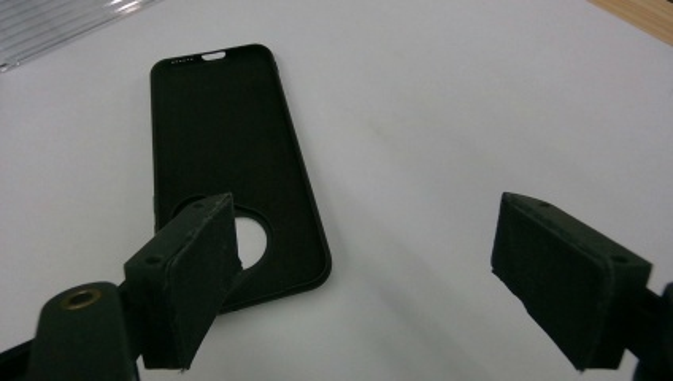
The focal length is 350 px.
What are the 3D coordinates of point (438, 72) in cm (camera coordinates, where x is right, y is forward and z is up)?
(7.0, 23.6, 8.1)

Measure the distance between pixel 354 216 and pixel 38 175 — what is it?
0.177 meters

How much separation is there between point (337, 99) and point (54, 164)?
0.168 m

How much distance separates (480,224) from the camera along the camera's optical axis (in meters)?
0.185

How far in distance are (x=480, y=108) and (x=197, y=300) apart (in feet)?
0.676

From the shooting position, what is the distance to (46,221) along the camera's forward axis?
0.584 ft

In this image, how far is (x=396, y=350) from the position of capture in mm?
155

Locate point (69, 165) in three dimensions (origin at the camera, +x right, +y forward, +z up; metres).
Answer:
(-0.151, 0.194, 0.014)

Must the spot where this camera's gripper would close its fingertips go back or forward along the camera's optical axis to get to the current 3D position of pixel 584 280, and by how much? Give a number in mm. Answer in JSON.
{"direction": "back", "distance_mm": 46}

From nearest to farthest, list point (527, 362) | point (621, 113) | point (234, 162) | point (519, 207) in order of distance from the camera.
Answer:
point (519, 207) → point (527, 362) → point (234, 162) → point (621, 113)

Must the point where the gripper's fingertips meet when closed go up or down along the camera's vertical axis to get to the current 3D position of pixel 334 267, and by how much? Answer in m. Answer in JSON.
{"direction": "down", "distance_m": 0.032}

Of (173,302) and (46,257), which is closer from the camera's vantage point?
(173,302)

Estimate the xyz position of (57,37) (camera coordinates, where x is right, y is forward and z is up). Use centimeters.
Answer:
(-19.2, 23.7, 10.6)

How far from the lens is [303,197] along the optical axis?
0.187 metres

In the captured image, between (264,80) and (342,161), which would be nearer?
(342,161)

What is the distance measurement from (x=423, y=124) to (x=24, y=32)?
27.2 centimetres

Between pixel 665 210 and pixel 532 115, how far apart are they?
88 millimetres

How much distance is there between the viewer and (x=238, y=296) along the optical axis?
16.1cm

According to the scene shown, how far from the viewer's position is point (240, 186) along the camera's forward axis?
189mm

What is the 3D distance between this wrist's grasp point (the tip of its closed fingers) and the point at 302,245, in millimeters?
71

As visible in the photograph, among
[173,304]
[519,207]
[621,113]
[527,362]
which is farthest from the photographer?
[621,113]

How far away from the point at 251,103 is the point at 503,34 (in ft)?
0.632

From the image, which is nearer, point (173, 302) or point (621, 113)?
point (173, 302)

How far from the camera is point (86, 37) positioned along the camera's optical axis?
0.793 feet

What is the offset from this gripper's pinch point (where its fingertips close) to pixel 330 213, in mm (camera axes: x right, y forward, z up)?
(-11, 73, -6)

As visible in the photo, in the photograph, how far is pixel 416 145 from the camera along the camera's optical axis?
20.7 centimetres

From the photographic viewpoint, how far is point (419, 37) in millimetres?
251
